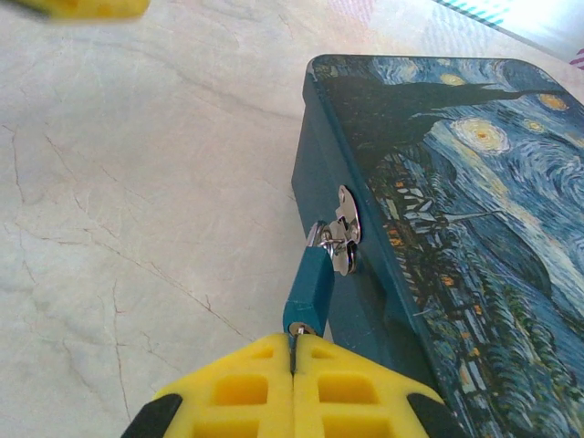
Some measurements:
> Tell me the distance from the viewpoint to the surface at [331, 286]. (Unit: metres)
Estimated at 0.114 m.
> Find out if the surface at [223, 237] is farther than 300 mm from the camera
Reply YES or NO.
NO.
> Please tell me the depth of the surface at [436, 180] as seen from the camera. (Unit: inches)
Roughly 5.0 in.
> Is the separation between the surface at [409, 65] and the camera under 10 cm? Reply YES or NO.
NO.
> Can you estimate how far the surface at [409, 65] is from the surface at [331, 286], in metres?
~0.122 m
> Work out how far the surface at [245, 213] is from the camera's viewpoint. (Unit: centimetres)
Roughly 20.0 cm.
